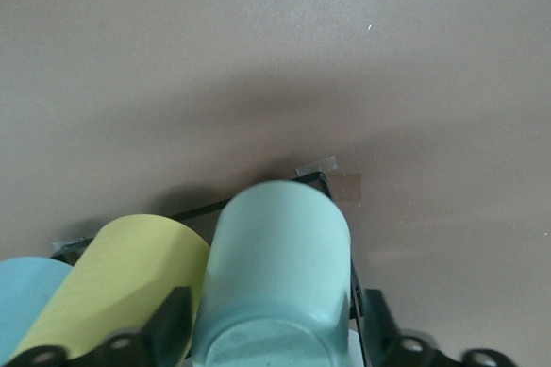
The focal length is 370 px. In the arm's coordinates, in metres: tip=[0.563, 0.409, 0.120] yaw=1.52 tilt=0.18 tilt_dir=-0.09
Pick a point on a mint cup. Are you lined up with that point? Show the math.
Mint cup: at (279, 264)
Where the gripper would land: (280, 303)
Gap right in the image ≈ 0.003 m
Gap up in the image ≈ 0.028 m
Image right, in the arm's axes = (cos(yaw), sin(yaw)) = (cos(1.52), sin(1.52)) = (0.051, 0.999)
Image up, in the arm's axes = (-sin(yaw), cos(yaw)) = (-0.999, 0.051)
Move = gap right × image right + gap up × image up = 0.003 × (0.051, 0.999) + 0.028 × (-0.999, 0.051) = (-0.028, 0.004) m
Goal = tip + move = (0.563, 0.409) + (-0.028, 0.004) = (0.535, 0.413) m
Length of the move = √((-0.028)² + 0.004²) = 0.028 m
Lined up (within 0.02 m)? 0.028 ≥ 0.02, so no
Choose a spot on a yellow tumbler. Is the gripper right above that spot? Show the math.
Yellow tumbler: at (124, 273)
Where the gripper would land: (280, 303)
Gap right in the image ≈ -0.070 m
Gap up in the image ≈ 0.013 m
Image right, in the arm's axes = (cos(yaw), sin(yaw)) = (cos(1.52), sin(1.52)) = (0.051, 0.999)
Image up, in the arm's axes = (-sin(yaw), cos(yaw)) = (-0.999, 0.051)
Move = gap right × image right + gap up × image up = -0.070 × (0.051, 0.999) + 0.013 × (-0.999, 0.051) = (-0.017, -0.069) m
Goal = tip + move = (0.563, 0.409) + (-0.017, -0.069) = (0.546, 0.340) m
Length of the move = √((-0.017)² + (-0.069)²) = 0.071 m
Lined up (within 0.02 m)? 0.071 ≥ 0.02, so no
